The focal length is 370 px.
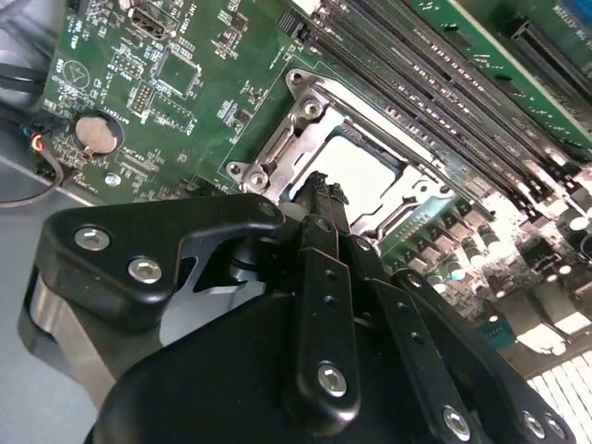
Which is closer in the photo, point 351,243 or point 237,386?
point 237,386

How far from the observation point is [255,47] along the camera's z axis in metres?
0.16

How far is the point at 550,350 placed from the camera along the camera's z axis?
21.3 cm

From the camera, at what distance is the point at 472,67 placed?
15.2 cm

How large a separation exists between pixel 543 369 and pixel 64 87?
0.30 meters

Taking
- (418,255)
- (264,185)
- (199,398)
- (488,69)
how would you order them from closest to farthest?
1. (199,398)
2. (488,69)
3. (264,185)
4. (418,255)

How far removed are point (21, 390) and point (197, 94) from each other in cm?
18.6

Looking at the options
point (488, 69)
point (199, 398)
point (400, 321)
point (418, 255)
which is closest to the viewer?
point (199, 398)

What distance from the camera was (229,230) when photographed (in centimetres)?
9.6

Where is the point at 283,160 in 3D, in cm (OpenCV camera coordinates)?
(-0.5, -2.9, 17.9)

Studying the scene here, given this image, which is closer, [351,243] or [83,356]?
[83,356]

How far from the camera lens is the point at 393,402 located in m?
0.07

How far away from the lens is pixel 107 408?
0.172ft

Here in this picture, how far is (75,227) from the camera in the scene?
7.1 centimetres

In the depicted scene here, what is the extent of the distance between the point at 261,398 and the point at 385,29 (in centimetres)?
14.3

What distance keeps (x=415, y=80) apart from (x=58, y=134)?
0.17m

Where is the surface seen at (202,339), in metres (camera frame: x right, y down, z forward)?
(-0.017, 0.022, 0.067)

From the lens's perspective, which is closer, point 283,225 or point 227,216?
point 227,216

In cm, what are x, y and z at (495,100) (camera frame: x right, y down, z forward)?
(8.9, -5.3, 16.0)

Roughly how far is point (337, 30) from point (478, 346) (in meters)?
0.13

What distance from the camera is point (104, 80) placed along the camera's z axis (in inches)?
6.68

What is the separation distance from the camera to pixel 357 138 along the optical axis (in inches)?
6.87
